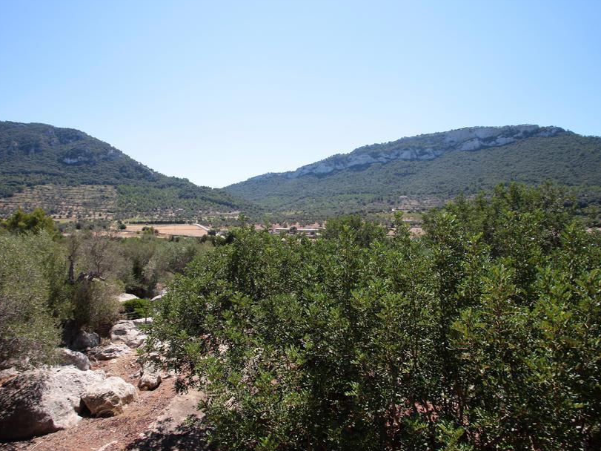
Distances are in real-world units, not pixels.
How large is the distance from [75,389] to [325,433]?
49.8 ft

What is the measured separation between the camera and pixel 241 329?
9.68 m

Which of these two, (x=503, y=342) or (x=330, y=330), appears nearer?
(x=503, y=342)

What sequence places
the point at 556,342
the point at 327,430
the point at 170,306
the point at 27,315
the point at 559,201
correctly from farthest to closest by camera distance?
the point at 559,201 > the point at 27,315 > the point at 170,306 > the point at 327,430 > the point at 556,342

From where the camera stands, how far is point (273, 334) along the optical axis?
894 centimetres

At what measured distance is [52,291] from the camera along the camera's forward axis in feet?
74.7

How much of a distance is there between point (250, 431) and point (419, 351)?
3789 mm

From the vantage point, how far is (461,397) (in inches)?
263

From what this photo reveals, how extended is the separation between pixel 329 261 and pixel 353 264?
3.39 feet

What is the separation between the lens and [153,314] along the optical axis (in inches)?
479

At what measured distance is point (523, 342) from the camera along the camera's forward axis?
237 inches

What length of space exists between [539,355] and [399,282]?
281cm

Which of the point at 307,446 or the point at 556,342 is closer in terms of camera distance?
the point at 556,342

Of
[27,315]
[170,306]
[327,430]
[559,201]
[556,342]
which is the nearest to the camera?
[556,342]

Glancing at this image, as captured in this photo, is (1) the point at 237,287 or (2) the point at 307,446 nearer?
(2) the point at 307,446

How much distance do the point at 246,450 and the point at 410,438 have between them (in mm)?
3171

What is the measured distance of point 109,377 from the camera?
696 inches

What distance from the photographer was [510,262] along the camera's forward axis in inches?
346

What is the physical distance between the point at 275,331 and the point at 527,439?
218 inches

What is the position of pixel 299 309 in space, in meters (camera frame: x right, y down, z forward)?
(-0.05, 2.16, 8.35)

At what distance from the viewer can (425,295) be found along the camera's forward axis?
23.0 feet

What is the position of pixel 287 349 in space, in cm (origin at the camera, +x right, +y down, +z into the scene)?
(-31, 280, 734)

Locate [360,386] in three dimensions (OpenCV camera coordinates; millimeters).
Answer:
(1131, 3103, 6391)
